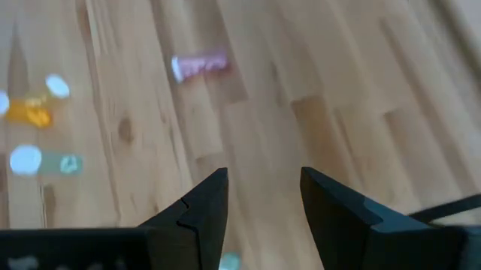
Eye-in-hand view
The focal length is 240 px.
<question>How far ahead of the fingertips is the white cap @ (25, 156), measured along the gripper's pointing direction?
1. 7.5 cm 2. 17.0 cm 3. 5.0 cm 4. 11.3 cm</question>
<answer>2</answer>
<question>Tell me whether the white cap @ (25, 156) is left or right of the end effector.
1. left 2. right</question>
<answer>1</answer>
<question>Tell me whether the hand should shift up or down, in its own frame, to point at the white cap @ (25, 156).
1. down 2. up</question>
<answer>1</answer>
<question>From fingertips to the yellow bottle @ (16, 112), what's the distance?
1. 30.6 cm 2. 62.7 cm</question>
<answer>1</answer>
